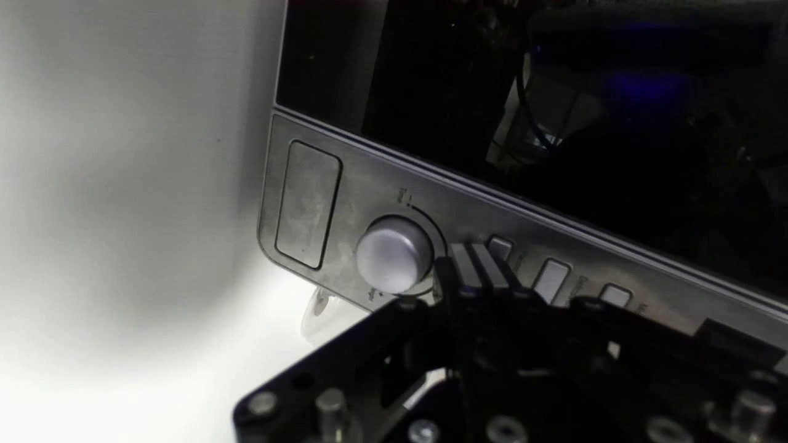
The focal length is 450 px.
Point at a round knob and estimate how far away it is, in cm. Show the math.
Position in the image: (394, 255)
Opposite edges: (373, 287), (415, 224)
Apparent size = √((415 − 373)² + (287 − 224)²) = 76 px
True size ≈ 3.3 cm
Depth = focal length × true size ÷ apparent size = 450 × 3.3 ÷ 76 = 19.5 cm
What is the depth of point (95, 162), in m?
0.14
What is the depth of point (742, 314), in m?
0.14
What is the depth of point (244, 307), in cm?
27.4
